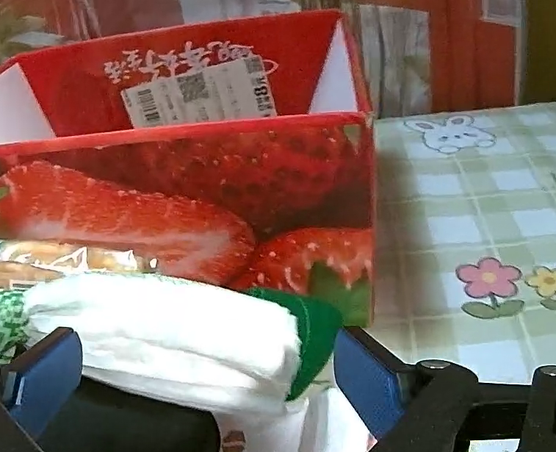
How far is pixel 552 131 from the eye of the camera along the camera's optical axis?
0.48 m

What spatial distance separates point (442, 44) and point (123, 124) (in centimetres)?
35.3

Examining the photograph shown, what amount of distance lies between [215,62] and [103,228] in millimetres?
223

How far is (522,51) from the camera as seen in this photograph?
1.838ft

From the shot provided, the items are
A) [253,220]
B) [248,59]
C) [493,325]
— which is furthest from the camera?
[248,59]

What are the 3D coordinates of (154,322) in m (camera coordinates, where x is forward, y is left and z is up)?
(0.182, 0.042, -0.033)

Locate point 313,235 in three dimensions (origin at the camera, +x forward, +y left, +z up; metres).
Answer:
(0.271, -0.018, -0.005)

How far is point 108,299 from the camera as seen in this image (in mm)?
184

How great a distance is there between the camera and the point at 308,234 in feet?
0.89

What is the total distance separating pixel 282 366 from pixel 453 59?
0.49m

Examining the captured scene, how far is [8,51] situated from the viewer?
0.65 metres

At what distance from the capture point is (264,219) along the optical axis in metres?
0.27

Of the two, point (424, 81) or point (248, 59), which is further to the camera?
point (424, 81)

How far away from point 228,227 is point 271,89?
0.722 ft

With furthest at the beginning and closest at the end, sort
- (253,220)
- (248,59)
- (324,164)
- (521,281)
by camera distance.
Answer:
(248,59) > (521,281) > (253,220) > (324,164)

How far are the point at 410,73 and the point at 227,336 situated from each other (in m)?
0.49

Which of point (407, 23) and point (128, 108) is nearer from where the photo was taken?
point (128, 108)

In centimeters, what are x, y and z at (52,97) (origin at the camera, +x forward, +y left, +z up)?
(47.5, 21.0, 12.1)

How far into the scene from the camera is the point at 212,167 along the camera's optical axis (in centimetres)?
25.3

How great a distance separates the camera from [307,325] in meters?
0.24

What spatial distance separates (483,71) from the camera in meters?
0.58

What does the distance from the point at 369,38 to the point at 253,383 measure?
483mm

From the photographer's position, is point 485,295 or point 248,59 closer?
point 485,295
